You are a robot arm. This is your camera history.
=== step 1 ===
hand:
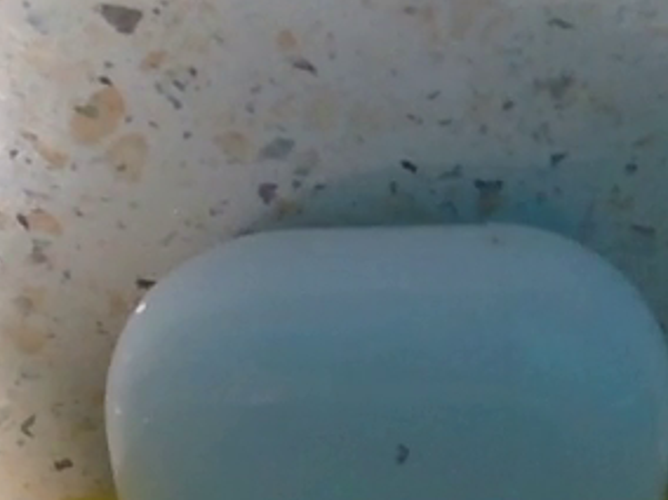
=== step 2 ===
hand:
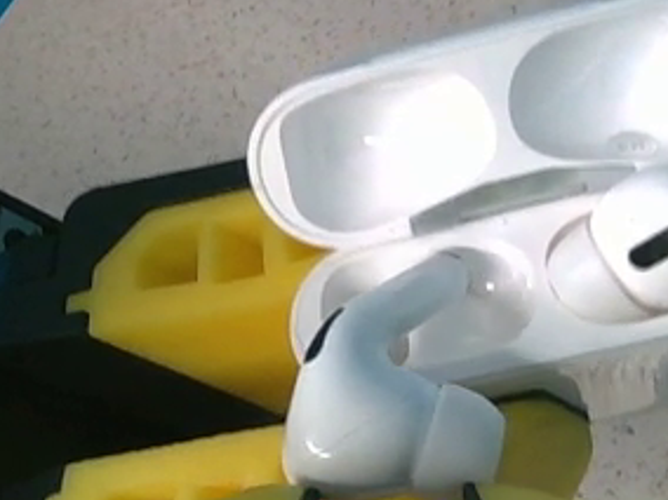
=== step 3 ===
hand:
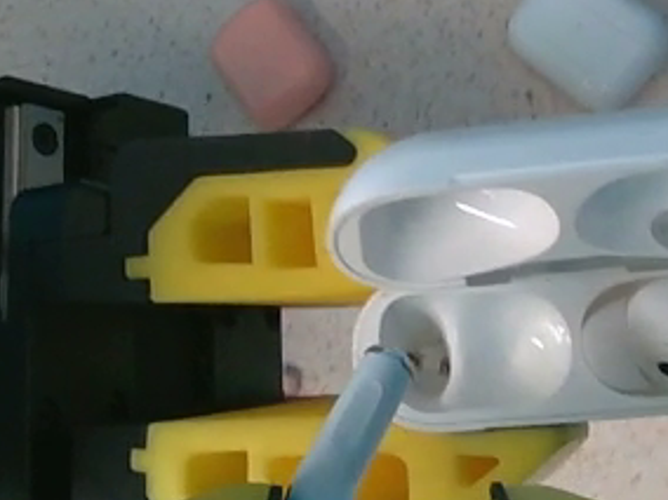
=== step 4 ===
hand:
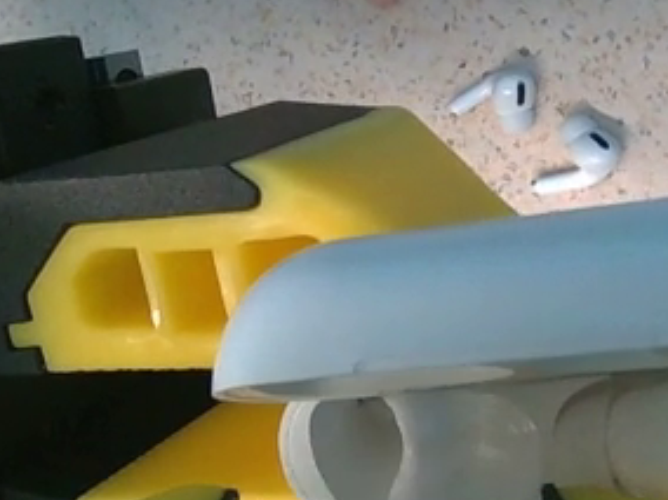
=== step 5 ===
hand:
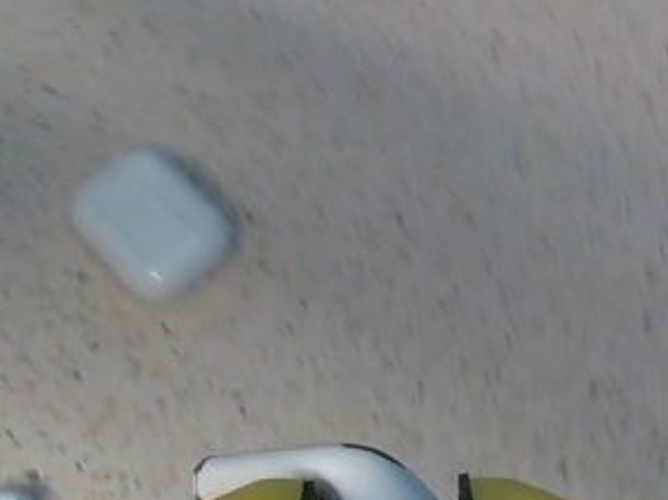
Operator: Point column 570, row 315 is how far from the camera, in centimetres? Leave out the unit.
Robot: 34.8
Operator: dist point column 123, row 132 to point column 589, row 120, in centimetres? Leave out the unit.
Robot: 19.7
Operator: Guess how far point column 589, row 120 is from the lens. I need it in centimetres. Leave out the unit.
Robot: 38.8
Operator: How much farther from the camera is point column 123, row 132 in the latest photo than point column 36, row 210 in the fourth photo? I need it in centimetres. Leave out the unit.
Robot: 27.0
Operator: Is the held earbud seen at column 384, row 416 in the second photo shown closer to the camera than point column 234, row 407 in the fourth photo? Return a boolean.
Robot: true
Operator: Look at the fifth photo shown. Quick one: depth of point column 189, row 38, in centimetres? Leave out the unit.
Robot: 40.7
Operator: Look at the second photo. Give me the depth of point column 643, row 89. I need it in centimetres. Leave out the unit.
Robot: 10.5
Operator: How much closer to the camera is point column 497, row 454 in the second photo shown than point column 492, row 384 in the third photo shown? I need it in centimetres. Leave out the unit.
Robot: 2.8
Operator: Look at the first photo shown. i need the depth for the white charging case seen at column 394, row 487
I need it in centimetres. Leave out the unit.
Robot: 6.8
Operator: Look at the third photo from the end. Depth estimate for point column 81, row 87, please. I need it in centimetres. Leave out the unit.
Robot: 47.4
